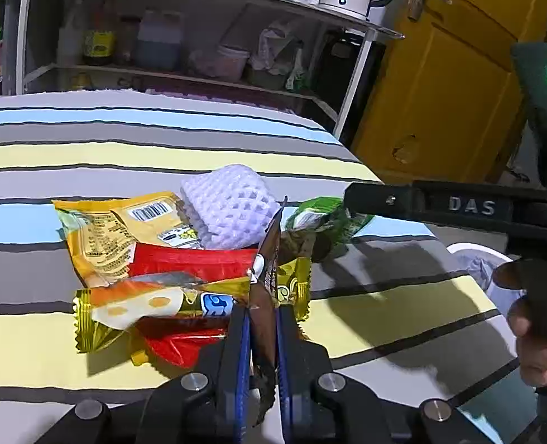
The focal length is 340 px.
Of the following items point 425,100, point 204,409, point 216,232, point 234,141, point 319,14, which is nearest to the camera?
point 204,409

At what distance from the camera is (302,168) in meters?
0.371

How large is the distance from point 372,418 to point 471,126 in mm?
1538

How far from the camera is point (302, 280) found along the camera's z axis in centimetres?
19.3

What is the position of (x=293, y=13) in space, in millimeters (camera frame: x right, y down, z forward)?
(70, -703, 1006)

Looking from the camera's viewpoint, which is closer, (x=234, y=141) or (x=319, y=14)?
(x=234, y=141)

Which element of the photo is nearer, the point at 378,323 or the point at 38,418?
the point at 38,418

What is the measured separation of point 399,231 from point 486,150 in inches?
56.28

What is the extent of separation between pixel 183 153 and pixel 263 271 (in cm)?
24.0

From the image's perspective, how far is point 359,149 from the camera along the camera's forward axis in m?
1.196

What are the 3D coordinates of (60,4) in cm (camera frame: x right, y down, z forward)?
(-73.8, -76.3, 84.5)

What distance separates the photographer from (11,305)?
0.142 metres

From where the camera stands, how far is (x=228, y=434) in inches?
2.56

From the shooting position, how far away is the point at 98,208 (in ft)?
0.698

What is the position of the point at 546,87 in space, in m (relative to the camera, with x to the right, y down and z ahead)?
(0.123, -0.061, 0.109)

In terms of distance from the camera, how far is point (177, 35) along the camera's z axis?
1.020 m

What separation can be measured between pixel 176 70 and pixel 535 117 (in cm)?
118.8

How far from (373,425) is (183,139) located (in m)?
0.346

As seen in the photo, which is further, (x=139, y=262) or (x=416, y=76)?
(x=416, y=76)

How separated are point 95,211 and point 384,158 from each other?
1.198 metres

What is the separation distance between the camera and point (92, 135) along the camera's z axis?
31.6 centimetres

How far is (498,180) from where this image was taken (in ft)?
8.471

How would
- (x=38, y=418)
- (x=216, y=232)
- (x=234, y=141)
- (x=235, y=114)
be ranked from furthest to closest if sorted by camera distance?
(x=235, y=114)
(x=234, y=141)
(x=216, y=232)
(x=38, y=418)
